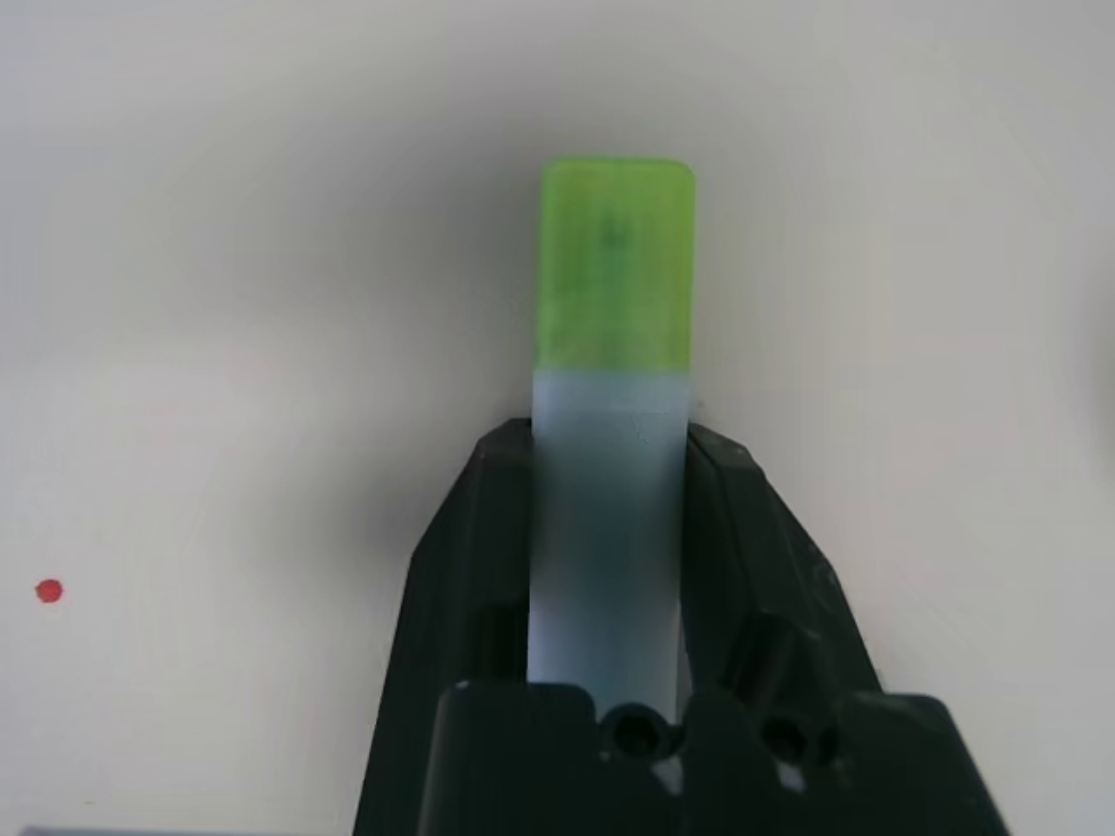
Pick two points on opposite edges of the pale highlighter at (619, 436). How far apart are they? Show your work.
Real size ≈ 2.4 cm
Endpoints: (532, 433), (686, 439)
Apparent size = √((686 - 532)² + (439 - 433)²) = 154 px
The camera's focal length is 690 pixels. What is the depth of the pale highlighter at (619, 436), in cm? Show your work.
Distance from the camera = focal length × real size / apparent size = 690 × 2.4 / 154 = 10.8 cm
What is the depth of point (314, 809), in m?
0.119
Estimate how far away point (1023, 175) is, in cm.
11.6
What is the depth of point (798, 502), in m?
0.118
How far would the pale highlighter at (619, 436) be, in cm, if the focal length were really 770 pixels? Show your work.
Distance from the camera = focal length × real size / apparent size = 770 × 2.4 / 154 = 12.0 cm
